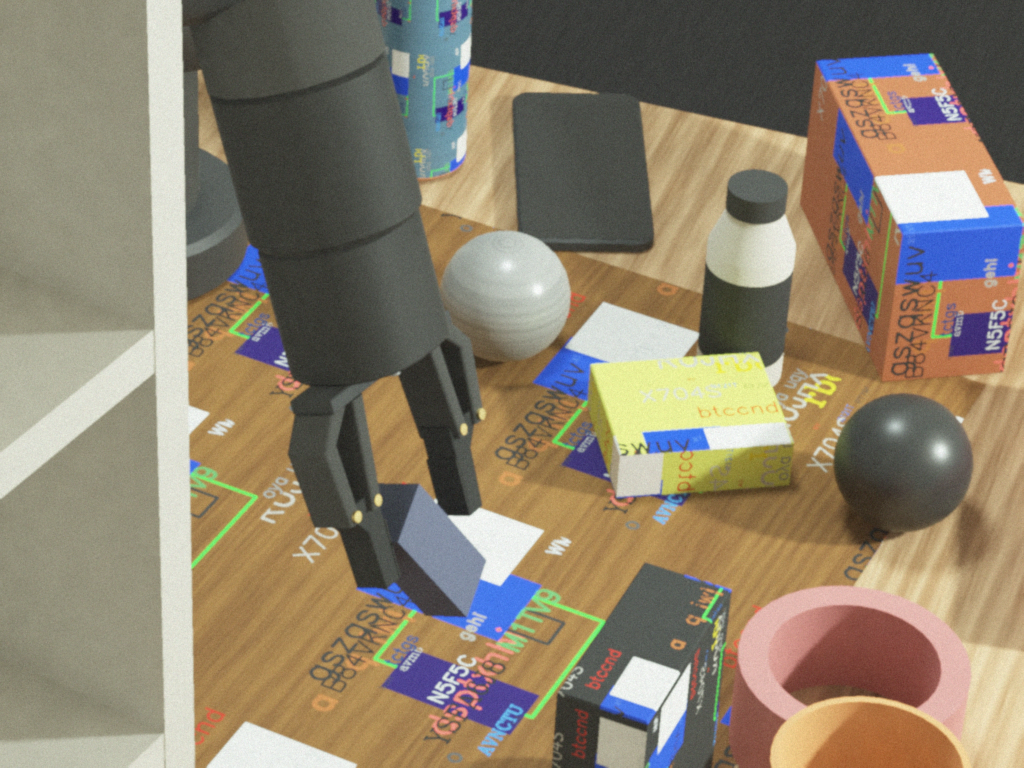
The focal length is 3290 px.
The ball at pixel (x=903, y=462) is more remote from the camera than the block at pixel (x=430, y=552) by 0.23 m.
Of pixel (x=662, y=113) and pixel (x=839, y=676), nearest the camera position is pixel (x=839, y=676).
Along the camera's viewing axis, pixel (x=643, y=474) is 1.59 m out.
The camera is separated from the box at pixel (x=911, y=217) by 1.64 m.
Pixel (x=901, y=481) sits 1.54 m from the camera.
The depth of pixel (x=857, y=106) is 1.72 m.
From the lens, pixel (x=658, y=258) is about 1.77 m away.
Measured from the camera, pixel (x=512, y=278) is 1.64 m away.
